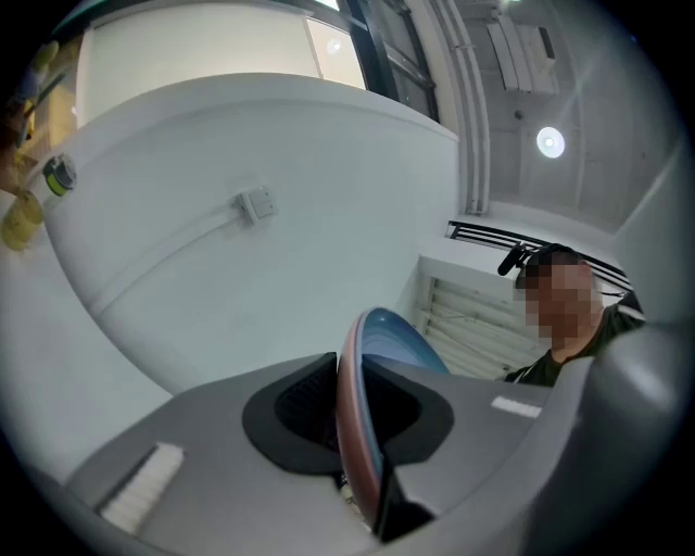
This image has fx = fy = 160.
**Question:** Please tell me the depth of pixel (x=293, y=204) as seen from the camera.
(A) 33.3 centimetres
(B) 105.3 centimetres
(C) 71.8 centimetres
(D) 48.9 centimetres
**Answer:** (D) 48.9 centimetres

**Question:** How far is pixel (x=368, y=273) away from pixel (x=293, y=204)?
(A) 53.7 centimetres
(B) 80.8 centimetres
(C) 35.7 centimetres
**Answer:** (A) 53.7 centimetres

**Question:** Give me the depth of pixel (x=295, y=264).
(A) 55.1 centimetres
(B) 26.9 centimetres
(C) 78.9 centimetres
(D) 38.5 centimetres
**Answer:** (A) 55.1 centimetres

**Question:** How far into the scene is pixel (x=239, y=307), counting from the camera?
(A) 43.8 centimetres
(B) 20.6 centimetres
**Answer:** (A) 43.8 centimetres

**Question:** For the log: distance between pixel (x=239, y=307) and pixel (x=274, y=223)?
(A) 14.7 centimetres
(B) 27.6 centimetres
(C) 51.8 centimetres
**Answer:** (B) 27.6 centimetres

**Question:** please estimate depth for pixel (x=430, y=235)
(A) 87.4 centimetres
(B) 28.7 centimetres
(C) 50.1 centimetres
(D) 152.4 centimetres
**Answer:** (D) 152.4 centimetres

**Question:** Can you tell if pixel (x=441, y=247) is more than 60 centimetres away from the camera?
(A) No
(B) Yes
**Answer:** (B) Yes

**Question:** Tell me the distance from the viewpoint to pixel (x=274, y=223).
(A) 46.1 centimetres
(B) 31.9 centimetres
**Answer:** (A) 46.1 centimetres

